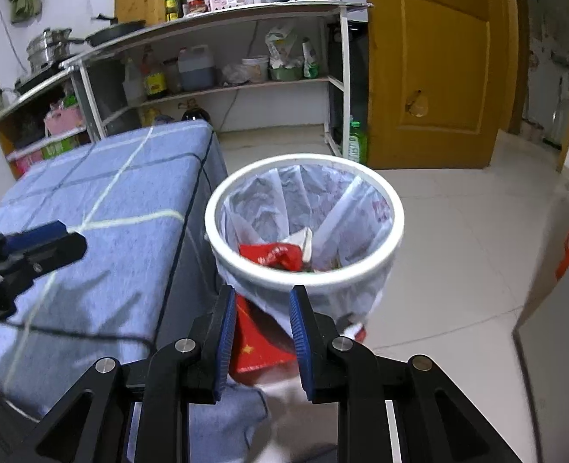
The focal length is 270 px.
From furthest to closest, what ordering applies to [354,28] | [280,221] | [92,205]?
1. [354,28]
2. [280,221]
3. [92,205]

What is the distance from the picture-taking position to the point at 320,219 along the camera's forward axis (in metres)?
0.430

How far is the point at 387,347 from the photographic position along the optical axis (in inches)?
21.93

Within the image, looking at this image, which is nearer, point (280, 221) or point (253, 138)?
point (280, 221)

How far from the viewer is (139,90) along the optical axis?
1.007 meters

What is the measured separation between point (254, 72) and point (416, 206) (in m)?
0.881

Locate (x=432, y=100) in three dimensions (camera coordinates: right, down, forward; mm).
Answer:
(666, -565, 938)

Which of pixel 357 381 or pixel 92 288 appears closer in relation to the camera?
pixel 357 381

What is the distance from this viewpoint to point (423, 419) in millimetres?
47

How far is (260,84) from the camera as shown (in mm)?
1044

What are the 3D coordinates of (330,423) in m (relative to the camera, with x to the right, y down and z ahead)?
(0.105, 0.392, 0.438)

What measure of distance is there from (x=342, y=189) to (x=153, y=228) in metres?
0.270

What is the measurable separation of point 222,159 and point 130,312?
44.7 cm

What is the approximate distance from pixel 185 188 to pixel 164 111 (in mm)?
1112

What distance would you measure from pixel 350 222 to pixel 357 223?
1.3cm

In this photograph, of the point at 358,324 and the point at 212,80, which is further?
the point at 212,80

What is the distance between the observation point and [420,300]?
2.102ft

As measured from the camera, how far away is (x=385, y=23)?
725mm

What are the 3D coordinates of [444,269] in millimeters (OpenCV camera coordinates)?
(498, 118, 712)

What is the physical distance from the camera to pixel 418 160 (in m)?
1.129

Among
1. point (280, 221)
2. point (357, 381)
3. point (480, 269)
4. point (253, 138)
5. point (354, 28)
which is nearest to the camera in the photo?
point (357, 381)

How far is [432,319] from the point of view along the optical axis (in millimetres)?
594

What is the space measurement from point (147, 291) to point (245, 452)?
8.89 inches
